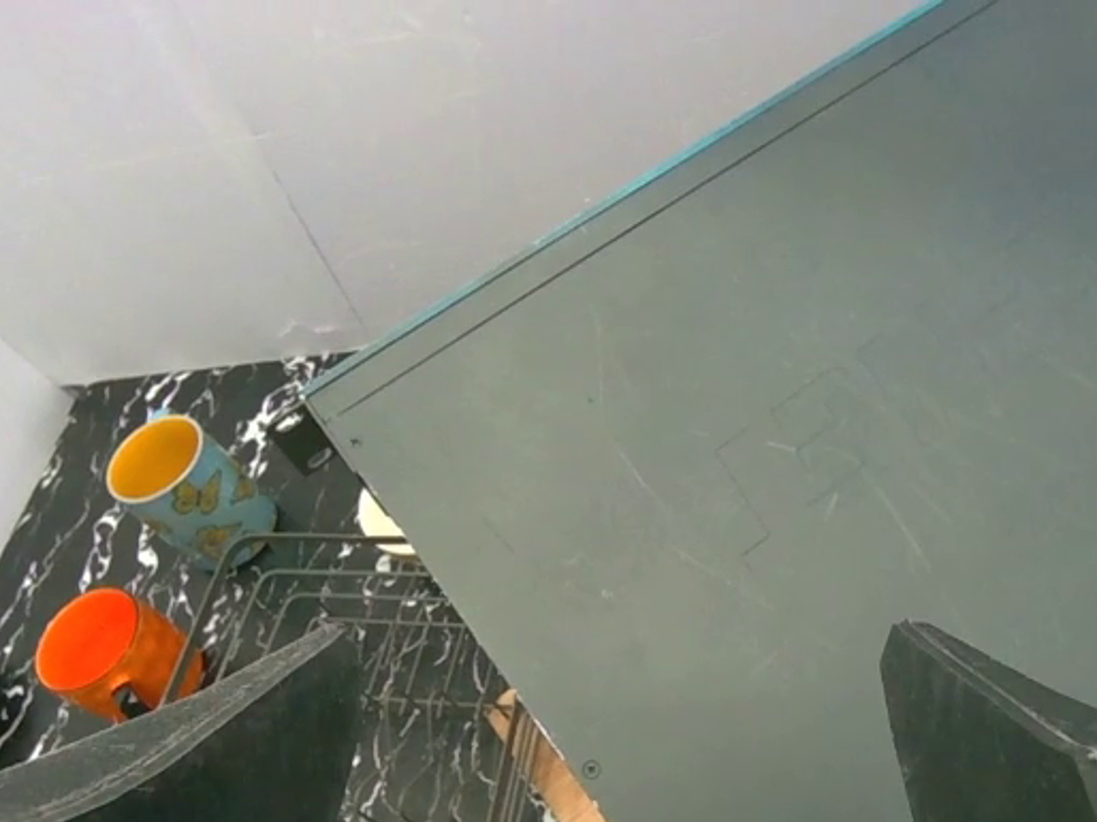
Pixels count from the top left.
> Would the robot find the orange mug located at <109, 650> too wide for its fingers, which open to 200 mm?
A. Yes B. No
B
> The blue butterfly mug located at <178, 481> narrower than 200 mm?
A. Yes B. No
A
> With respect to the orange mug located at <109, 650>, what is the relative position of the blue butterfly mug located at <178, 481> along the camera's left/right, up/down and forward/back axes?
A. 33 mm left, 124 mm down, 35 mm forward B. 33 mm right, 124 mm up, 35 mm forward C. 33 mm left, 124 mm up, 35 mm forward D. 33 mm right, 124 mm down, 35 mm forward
B
